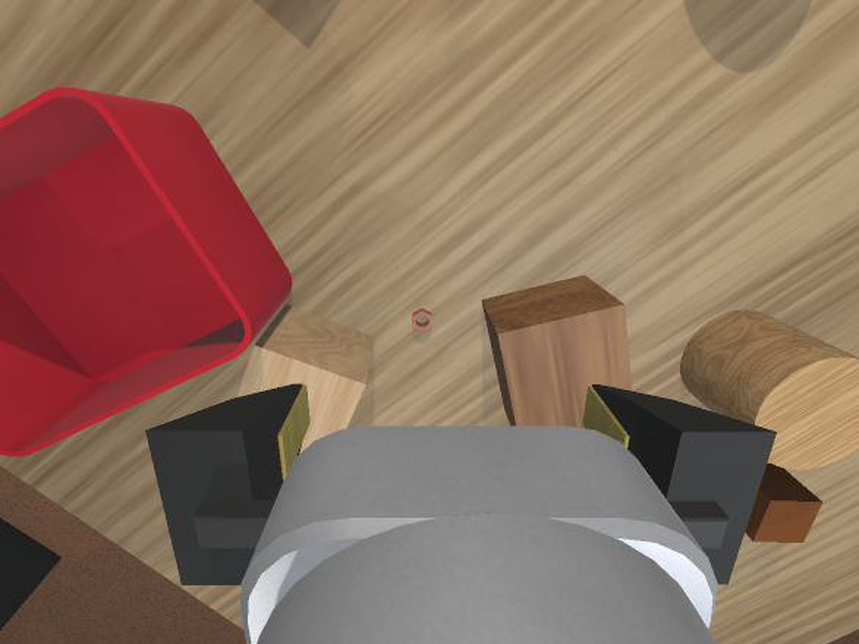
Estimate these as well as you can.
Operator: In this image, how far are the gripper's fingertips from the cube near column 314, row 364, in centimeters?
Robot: 6.5 cm
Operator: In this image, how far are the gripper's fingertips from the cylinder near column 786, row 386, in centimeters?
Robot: 15.2 cm
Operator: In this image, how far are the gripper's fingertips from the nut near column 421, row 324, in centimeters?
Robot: 8.3 cm
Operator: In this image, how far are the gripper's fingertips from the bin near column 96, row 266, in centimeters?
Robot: 18.7 cm
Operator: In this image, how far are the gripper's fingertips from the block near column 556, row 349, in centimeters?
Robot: 6.6 cm
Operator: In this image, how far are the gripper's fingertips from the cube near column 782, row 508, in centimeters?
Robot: 22.9 cm
